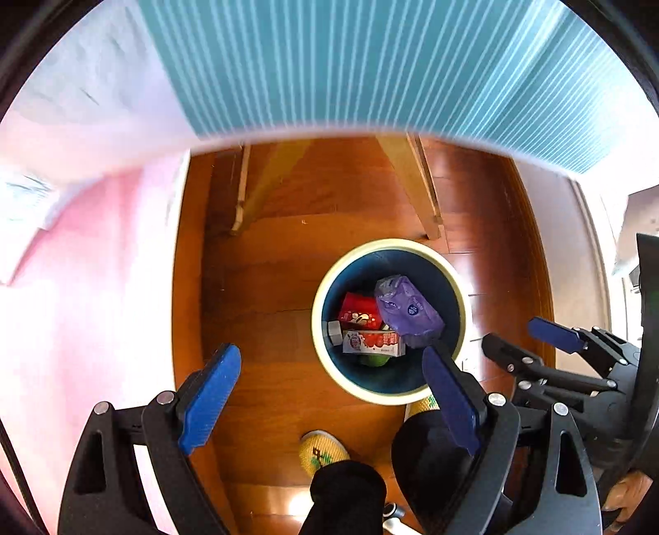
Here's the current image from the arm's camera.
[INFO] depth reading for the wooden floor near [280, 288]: 57 cm
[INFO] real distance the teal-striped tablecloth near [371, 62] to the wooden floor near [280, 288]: 53 cm
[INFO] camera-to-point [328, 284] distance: 34 cm
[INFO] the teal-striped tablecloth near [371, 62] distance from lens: 6 cm
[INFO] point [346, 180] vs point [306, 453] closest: Point [306, 453]
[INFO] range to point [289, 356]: 54 cm
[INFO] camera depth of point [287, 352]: 54 cm
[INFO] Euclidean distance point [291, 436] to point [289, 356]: 20 cm
